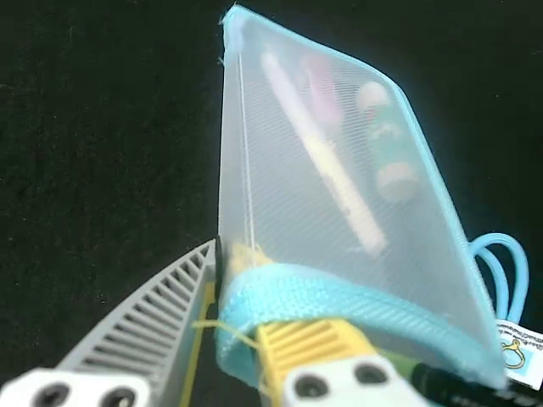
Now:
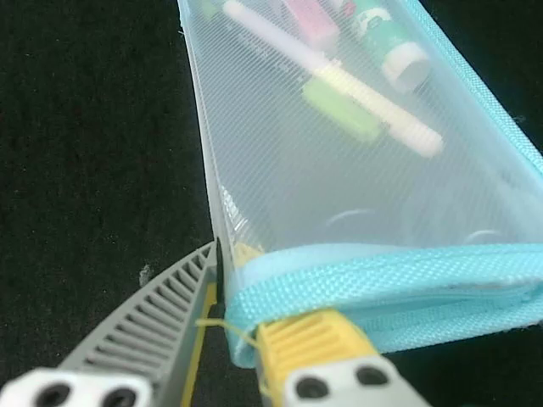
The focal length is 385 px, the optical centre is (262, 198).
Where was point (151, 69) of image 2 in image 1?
[169, 137]
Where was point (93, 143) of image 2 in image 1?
[101, 197]
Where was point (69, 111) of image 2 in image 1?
[84, 167]
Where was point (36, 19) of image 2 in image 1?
[71, 91]
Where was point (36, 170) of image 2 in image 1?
[36, 219]
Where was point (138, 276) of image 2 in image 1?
hidden
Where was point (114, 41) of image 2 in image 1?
[138, 113]
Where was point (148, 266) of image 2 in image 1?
hidden
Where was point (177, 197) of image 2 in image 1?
hidden
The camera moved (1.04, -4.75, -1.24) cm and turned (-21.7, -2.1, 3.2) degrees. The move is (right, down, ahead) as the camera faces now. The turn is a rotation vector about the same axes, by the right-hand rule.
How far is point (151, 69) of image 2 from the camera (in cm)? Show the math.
Same point in image 1: (169, 137)
Lens distortion: small
With the camera's turn undone = (169, 137) rotated by (21.7, 2.1, -3.2) degrees = (164, -23)
Parallax in y = -23 − 69 = -92 px
Pixels from centre = -23 − 198 = -221 px
Depth = (focal length × move down − pixels from centre × move ahead) ÷ parallax = (385 × (-4.75) − (-221) × (-1.24)) ÷ (-92) = (-1828.75 − 274.04) ÷ (-92) = -2102.79 ÷ (-92) = 22.9 cm
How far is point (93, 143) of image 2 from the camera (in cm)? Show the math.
Same point in image 1: (101, 197)
Lens distortion: small
With the camera's turn undone = (101, 197) rotated by (21.7, 2.1, -3.2) degrees = (103, 54)
Parallax in y = 54 − 143 = -89 px
Pixels from centre = 54 − 198 = -144 px
Depth = (focal length × move down − pixels from centre × move ahead) ÷ parallax = (385 × (-4.75) − (-144) × (-1.24)) ÷ (-89) = (-1828.75 − 178.56) ÷ (-89) = -2007.31 ÷ (-89) = 22.6 cm
